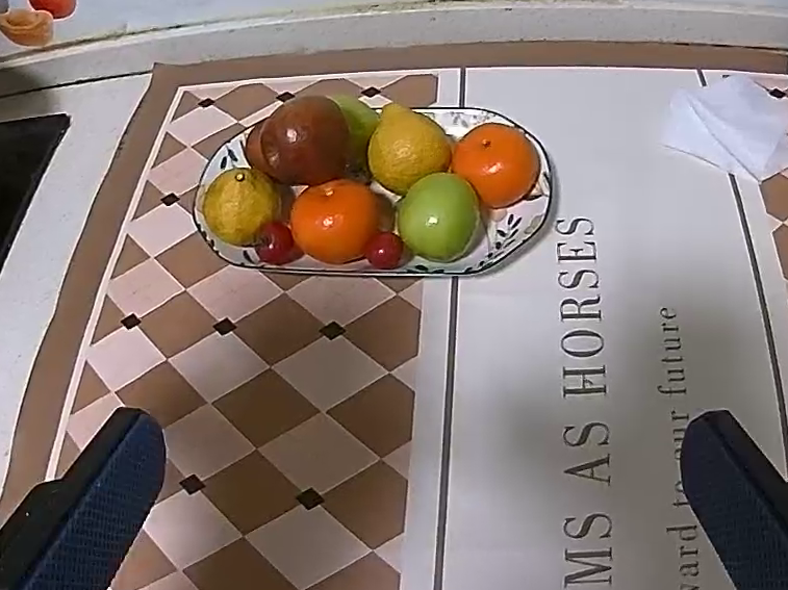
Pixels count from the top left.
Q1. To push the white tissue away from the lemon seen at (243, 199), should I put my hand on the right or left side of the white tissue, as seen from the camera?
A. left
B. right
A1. A

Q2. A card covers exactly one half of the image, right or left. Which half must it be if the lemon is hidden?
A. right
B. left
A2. B

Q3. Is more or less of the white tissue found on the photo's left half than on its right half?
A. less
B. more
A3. A

